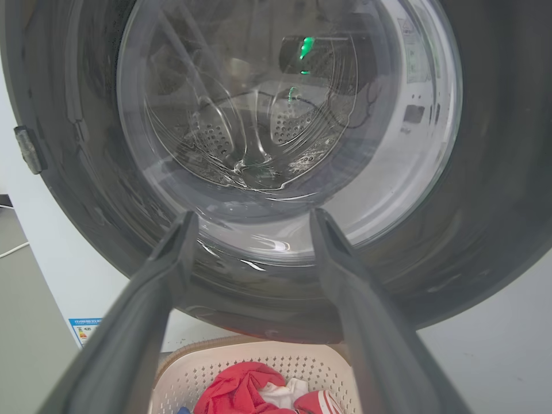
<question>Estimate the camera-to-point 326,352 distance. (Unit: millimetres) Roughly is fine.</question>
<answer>452 millimetres</answer>
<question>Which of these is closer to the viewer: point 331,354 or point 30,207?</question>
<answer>point 30,207</answer>
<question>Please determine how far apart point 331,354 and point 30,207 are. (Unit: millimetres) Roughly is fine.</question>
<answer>467 millimetres</answer>
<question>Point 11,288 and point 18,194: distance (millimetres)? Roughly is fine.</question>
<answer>535 millimetres</answer>
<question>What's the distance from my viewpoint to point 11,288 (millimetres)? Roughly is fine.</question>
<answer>656 millimetres</answer>
